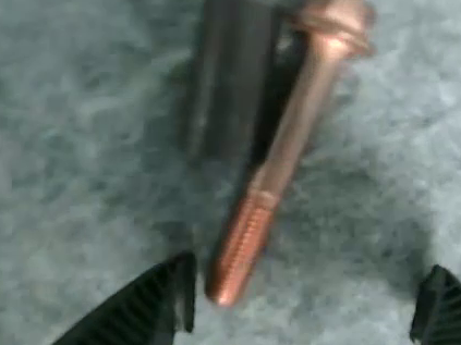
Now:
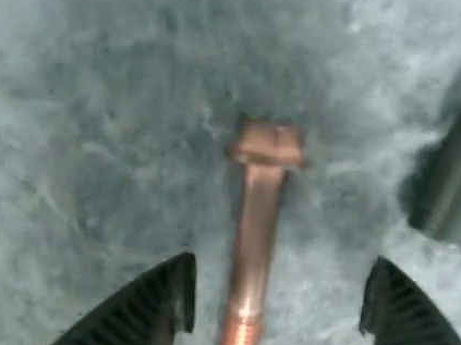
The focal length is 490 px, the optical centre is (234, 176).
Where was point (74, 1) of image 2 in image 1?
out of view
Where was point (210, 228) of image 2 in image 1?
[13, 205]
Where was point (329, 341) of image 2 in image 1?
hidden
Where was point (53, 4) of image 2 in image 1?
out of view
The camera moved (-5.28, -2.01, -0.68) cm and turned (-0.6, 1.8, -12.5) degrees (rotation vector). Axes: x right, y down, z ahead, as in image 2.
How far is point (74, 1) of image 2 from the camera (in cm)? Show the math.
Same point in image 1: out of view, so can't triangulate
Estimated depth ≈ 12.3 cm
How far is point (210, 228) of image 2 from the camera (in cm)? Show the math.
Same point in image 1: (13, 205)
Lens distortion: small
With the camera's turn undone = (13, 205) rotated by (0.6, -1.8, 12.5) degrees = (-6, 149)
Disparity in x = -6 − 210 = -216 px
Pixels from centre = -6 − 234 = -240 px
Depth = (focal length × move right − pixels from centre × move ahead) ÷ disparity = (490 × (-5.28) − (-240) × (-0.68)) ÷ (-216) = (-2587.2 − 163.2) ÷ (-216) = -2750.4 ÷ (-216) = 12.7 cm
